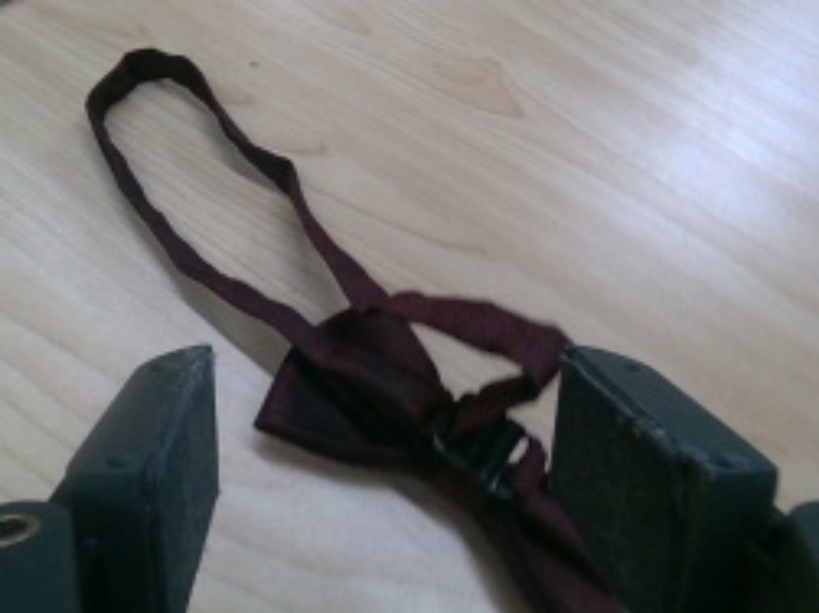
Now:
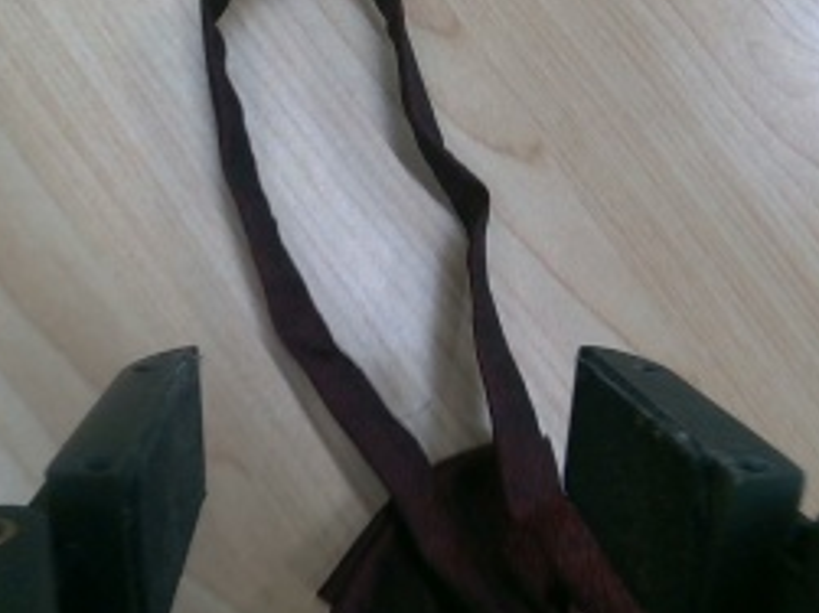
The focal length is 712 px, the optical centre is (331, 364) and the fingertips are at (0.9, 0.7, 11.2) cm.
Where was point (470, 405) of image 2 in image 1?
[329, 295]
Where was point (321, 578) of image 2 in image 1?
[253, 418]
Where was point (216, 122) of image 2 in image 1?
[114, 177]
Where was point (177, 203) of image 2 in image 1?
[97, 228]
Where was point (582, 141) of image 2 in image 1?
[351, 137]
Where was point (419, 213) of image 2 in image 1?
[257, 197]
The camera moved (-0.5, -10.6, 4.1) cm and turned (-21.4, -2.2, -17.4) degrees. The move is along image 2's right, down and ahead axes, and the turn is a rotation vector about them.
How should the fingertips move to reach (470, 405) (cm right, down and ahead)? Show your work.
Same point in image 1: (329, 295)
Lens distortion: small
With the camera's turn undone = (329, 295) rotated by (21.4, 2.2, 17.4) degrees = (424, 14)
Parallax in y = 14 - 405 = -391 px
Pixels from centre = 14 - 364 = -350 px
Depth = (focal length × move down - pixels from centre × move ahead) / parallax = (712 × (-10.6) - (-350) × 4.1) / (-391) = (-7547.2 - (-1435)) / (-391) = -6112.2 / (-391) = 15.6 cm
Right of the camera = (x - centre x) × depth / focal length = (470 - 331) × 15.6 / 712 = 3.0 cm
Down from the camera = (y - centre y) × depth / focal length = (405 - 364) × 15.6 / 712 = 0.9 cm
Offset = (right, down, depth) - fingertips = (3.0, 0.9, 15.6) - (0.9, 0.7, 11.2) = (2.1, 0.2, 4.4) cm
Would the fingertips close on that exact spot? no
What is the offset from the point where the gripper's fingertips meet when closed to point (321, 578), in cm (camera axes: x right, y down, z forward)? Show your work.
Same point in image 1: (253, 418)
Lens distortion: small
With the camera's turn undone = (253, 418) rotated by (21.4, 2.2, 17.4) degrees = (306, 127)
Parallax in y = 127 - 578 = -451 px
Pixels from centre = 127 - 364 = -237 px
Depth = (focal length × move down - pixels from centre × move ahead) / parallax = (712 × (-10.6) - (-237) × 4.1) / (-451) = (-7547.2 - (-971.7)) / (-451) = -6575.5 / (-451) = 14.6 cm
Right of the camera = (x - centre x) × depth / focal length = (321 - 331) × 14.6 / 712 = -0.2 cm
Down from the camera = (y - centre y) × depth / focal length = (578 - 364) × 14.6 / 712 = 4.4 cm
Offset = (right, down, depth) - fingertips = (-0.2, 4.4, 14.6) - (0.9, 0.7, 11.2) = (-1.1, 3.7, 3.4) cm
Would the fingertips close on that exact spot? no
